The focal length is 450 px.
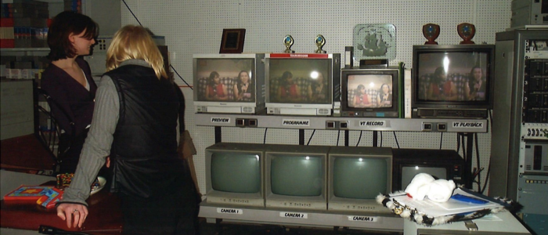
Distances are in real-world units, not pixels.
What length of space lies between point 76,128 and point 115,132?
94cm

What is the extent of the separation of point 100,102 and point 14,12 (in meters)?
3.16

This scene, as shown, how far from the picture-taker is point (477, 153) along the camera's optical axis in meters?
4.11

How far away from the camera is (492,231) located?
195 cm

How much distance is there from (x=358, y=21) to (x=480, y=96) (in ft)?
4.23

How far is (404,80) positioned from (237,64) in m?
1.35

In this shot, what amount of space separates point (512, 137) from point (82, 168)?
3.02 metres

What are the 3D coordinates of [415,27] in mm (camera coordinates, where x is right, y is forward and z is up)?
(1281, 4086, 819)

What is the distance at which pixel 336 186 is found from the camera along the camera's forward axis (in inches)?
142

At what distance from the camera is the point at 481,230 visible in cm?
195

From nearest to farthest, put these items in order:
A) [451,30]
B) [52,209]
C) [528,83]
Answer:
[52,209], [528,83], [451,30]

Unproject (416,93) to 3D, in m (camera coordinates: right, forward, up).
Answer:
(1.12, 3.54, 0.19)

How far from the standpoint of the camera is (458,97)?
3.49 metres

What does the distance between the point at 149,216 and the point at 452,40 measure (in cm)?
318

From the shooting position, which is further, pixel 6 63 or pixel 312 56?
pixel 6 63

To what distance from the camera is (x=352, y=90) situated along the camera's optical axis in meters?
3.56

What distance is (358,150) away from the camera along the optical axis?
3697 millimetres

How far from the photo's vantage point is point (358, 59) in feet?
13.7

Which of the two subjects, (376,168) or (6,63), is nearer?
(376,168)

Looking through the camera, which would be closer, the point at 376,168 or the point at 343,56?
the point at 376,168

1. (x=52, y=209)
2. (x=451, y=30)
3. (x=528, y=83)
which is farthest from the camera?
(x=451, y=30)

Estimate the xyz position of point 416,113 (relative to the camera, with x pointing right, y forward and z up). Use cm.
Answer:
(114, 358, 3)

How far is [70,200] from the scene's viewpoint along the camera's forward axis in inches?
69.9
